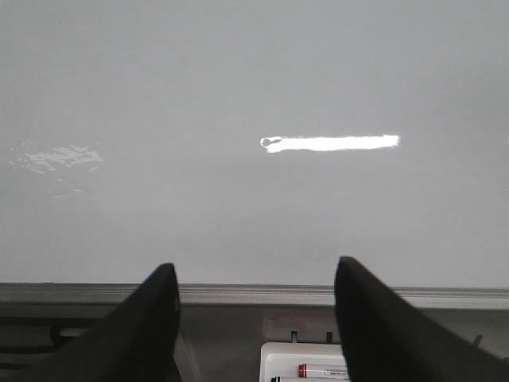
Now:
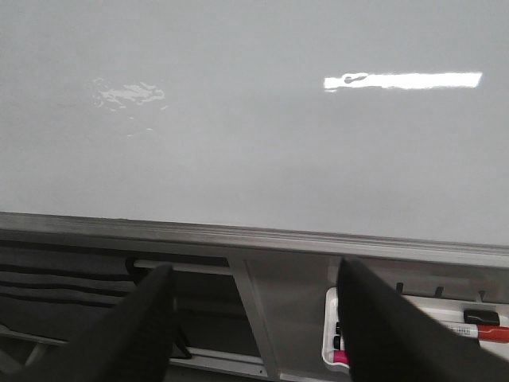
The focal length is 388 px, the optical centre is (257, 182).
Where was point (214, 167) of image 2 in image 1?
[145, 225]
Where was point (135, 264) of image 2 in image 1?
[61, 333]
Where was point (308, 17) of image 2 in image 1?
[230, 88]
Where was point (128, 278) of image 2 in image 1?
[52, 349]
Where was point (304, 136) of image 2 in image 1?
[231, 193]
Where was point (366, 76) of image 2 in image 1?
[280, 139]
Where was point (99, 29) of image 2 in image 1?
[30, 95]
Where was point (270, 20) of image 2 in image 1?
[196, 90]
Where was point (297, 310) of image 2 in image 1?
[235, 370]
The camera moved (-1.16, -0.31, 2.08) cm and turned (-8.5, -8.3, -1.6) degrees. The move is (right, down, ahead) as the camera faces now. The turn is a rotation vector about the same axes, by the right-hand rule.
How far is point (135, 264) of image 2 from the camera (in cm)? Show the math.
Same point in image 1: (61, 333)
Lens distortion: small
Without the rotation = (61, 333) rotated by (8.5, 8.3, 1.6) degrees = (131, 259)
Disparity in y = 259 - 264 = -5 px, too small to triangulate
Depth: about 50.0 cm
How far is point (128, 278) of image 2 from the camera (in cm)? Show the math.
Same point in image 1: (52, 349)
Lens distortion: small
Without the rotation = (52, 349) rotated by (8.5, 8.3, 1.6) degrees = (124, 272)
Disparity in y = 272 - 278 = -6 px, too small to triangulate
Depth: about 51.7 cm
